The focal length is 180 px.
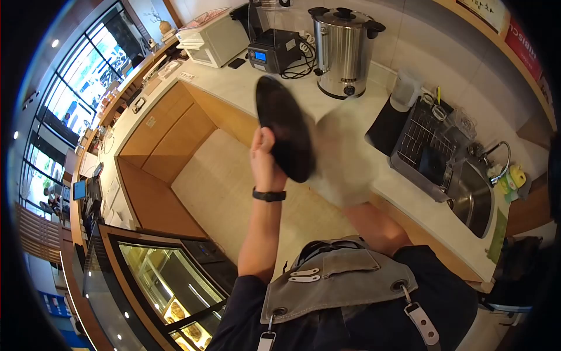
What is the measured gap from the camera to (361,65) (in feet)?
2.10

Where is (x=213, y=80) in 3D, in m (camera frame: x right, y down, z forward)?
(-0.508, -0.661, 1.032)

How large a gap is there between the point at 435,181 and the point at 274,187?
25.50 inches

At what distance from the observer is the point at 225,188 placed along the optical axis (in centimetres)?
168.8

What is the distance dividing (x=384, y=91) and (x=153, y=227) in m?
1.92

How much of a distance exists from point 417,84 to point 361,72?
0.882 ft

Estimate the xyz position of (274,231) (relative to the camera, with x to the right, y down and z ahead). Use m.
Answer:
(-0.029, 0.118, 0.378)

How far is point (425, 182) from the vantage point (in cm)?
54.5

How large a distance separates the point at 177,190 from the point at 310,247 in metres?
1.86

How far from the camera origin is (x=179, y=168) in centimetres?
183.4

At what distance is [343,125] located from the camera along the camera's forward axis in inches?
11.64

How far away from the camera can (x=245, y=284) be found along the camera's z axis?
1.153ft

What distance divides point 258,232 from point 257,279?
0.390 feet

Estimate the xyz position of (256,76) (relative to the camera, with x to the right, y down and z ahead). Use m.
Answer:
(-0.185, -0.592, 0.929)

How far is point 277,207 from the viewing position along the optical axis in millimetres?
374

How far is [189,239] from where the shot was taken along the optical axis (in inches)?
47.28

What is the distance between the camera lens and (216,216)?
5.354 feet
